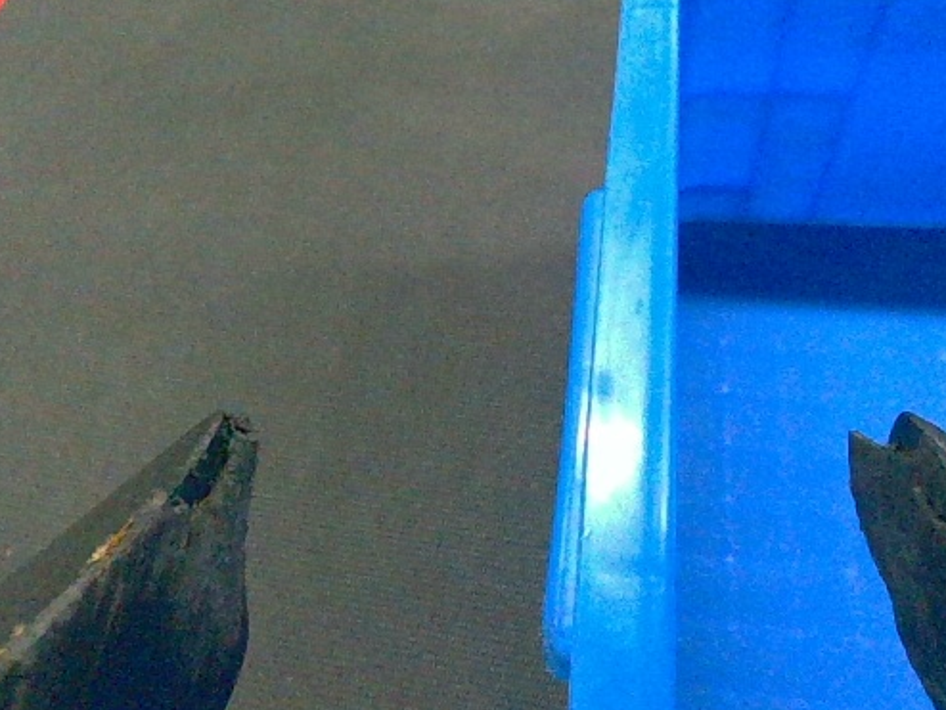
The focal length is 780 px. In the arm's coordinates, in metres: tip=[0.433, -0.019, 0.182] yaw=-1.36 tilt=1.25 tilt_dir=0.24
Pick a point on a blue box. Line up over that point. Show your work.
Blue box: pixel (835, 240)
Where the gripper would land: (581, 551)
Gap right in the image ≈ 0.124 m
Gap up in the image ≈ 0.187 m
Image right, in the arm's axes = (cos(yaw), sin(yaw)) = (cos(-1.36), sin(-1.36)) = (0.209, -0.978)
Image up, in the arm's axes = (-sin(yaw), cos(yaw)) = (0.978, 0.209)
Move = gap right × image right + gap up × image up = 0.124 × (0.209, -0.978) + 0.187 × (0.978, 0.209) = (0.209, -0.082) m
Target = tip + move = (0.433, -0.019) + (0.209, -0.082) = (0.642, -0.101) m
Distance to move = √(0.209² + (-0.082)²) = 0.225 m
Lined up before moving (within 0.02 m)? 0.225 ≥ 0.02, so no
